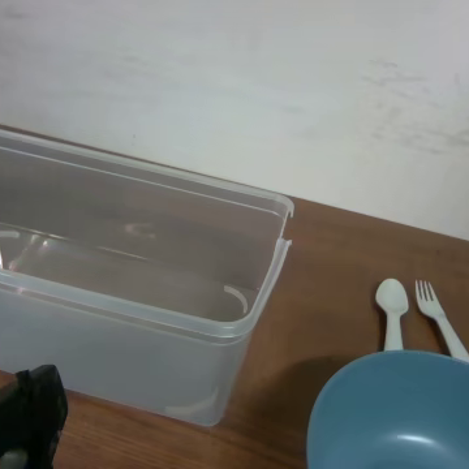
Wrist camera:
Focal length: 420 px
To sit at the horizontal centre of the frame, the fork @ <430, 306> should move left.
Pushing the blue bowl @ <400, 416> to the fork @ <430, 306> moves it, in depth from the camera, farther
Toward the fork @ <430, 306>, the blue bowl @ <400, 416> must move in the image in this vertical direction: up.
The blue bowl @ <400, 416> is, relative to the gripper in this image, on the right.
